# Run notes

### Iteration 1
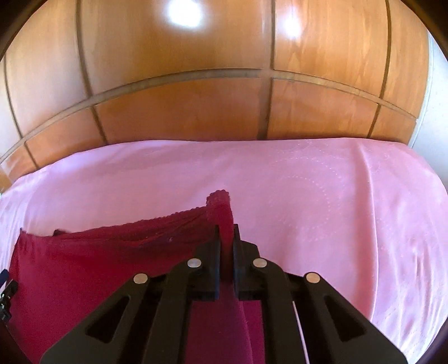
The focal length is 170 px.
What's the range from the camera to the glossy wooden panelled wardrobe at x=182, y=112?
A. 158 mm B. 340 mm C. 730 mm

B.

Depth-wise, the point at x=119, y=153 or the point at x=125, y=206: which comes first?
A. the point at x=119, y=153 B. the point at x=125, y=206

B.


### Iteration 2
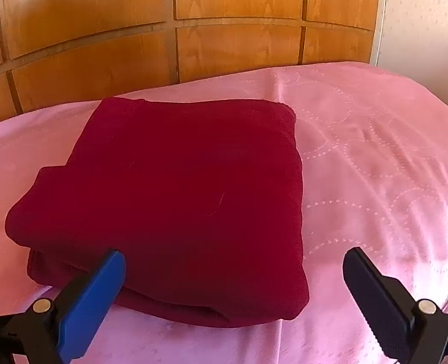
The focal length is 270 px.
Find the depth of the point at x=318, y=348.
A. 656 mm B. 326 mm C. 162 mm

C.

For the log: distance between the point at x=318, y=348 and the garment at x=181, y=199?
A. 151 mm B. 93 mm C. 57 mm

A.

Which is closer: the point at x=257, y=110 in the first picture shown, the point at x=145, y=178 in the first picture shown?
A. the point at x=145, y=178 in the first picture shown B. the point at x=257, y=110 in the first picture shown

A.

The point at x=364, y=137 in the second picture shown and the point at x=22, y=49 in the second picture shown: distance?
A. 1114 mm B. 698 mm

B.

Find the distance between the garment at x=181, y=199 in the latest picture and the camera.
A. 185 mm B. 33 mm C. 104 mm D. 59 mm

A.

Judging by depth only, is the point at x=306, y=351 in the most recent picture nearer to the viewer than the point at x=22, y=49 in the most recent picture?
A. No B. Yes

B.

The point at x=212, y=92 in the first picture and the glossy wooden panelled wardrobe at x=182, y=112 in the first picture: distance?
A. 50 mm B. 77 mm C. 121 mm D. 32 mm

B.

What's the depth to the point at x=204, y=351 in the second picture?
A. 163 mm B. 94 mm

A.

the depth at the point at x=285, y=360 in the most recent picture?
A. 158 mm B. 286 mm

A.

